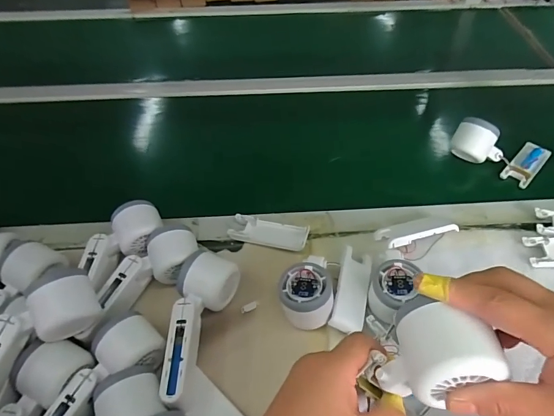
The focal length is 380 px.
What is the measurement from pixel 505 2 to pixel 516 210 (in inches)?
26.71

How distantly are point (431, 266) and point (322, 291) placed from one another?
163 mm

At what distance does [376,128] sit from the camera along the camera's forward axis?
0.71 metres

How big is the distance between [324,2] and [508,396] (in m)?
0.98

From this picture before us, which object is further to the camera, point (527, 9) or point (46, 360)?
point (527, 9)

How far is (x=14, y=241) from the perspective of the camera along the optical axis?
0.47 metres

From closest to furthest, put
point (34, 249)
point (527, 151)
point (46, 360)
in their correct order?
point (46, 360) → point (34, 249) → point (527, 151)

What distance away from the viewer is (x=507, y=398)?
21.2 cm

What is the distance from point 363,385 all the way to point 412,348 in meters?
0.06

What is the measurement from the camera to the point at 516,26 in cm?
86.2

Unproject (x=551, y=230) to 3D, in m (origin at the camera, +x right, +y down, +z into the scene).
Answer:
(0.360, 0.029, 0.495)

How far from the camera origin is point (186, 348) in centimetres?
38.6

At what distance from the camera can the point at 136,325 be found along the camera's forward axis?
0.40 m

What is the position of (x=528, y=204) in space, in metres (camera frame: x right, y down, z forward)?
(0.364, -0.006, 0.547)

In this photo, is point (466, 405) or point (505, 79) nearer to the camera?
point (466, 405)

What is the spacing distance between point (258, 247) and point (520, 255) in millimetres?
334

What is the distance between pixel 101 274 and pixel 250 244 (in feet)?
0.59

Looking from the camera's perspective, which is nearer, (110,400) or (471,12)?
(110,400)

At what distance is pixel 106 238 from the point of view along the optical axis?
0.48 meters

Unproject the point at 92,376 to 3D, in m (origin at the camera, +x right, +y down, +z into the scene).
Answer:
(-0.178, 0.162, 0.378)

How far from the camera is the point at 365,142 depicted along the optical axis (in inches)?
27.19

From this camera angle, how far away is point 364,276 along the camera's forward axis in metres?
0.46

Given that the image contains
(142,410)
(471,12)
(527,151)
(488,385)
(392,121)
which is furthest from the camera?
(471,12)
